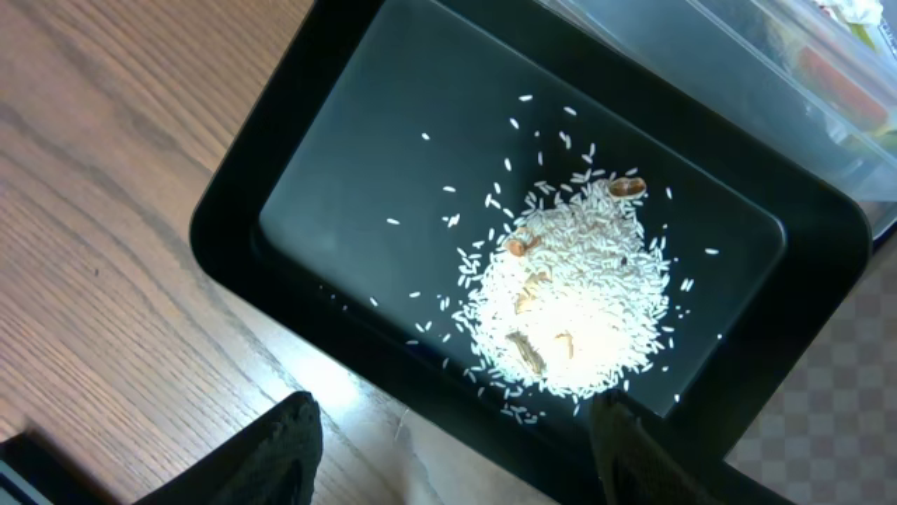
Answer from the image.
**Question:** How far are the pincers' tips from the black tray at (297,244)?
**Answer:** 7.2 inches.

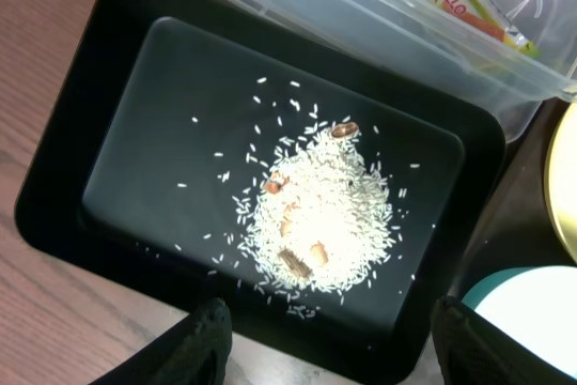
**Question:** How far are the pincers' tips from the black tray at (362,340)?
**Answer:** 7.0 inches.

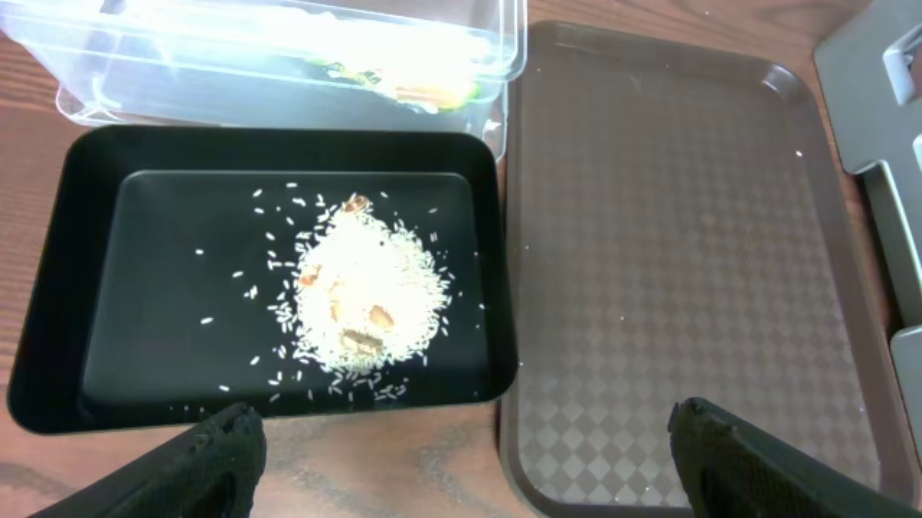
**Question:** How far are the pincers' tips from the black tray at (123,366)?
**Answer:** 11.1 inches.

